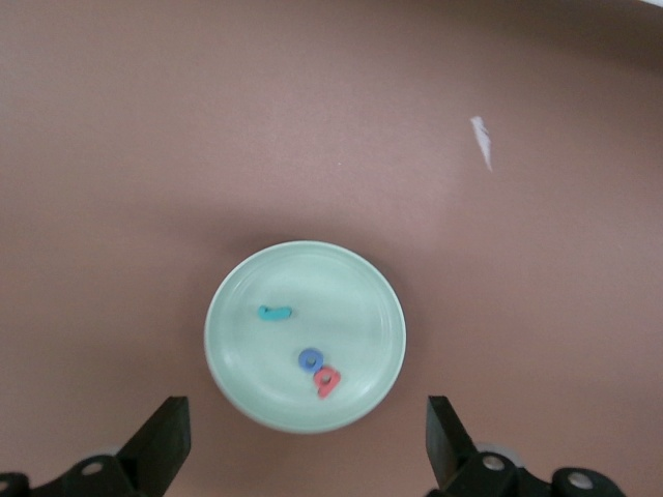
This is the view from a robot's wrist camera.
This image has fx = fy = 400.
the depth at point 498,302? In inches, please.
16.6 in
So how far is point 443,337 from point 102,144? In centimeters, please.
39.8 cm
